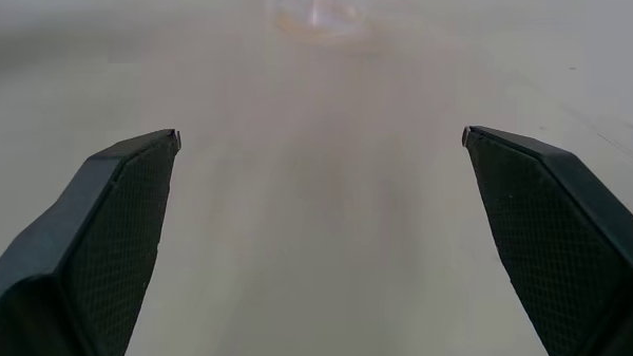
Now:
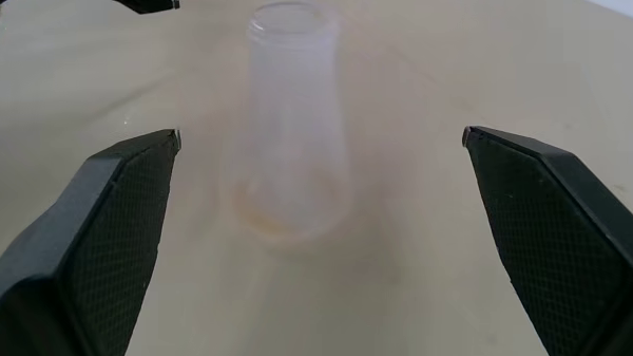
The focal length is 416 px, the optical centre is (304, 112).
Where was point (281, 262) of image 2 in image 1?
[251, 180]
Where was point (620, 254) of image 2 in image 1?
on the gripper
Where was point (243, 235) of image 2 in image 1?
[210, 152]
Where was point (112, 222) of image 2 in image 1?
on the gripper
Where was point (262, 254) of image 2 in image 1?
[230, 171]
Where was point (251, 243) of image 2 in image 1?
[219, 161]
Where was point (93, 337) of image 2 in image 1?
on the gripper
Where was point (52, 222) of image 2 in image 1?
on the gripper
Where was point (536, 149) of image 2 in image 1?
on the gripper
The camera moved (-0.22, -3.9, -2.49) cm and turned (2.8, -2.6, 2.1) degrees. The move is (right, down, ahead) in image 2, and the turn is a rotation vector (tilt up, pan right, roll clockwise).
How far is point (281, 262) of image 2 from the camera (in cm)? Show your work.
Match in image 1: (251, 180)
Lens distortion: small
Corrected for the turn = (251, 180) rotated by (-2.8, 2.6, -2.1) degrees = (273, 202)
Shift in y = 202 − 262 = -60 px
Pixels from centre = 202 − 112 = 90 px
Depth = (focal length × move down − pixels from centre × move ahead) / shift = (416 × (-3.9) − 90 × (-2.49)) / (-60) = (-1622.4 − (-224.1)) / (-60) = -1398.3 / (-60) = 23.3 cm
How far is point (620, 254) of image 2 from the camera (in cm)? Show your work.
Match in image 1: it moves with the camera, so can't triangulate
Depth by eye ≈ 5.7 cm
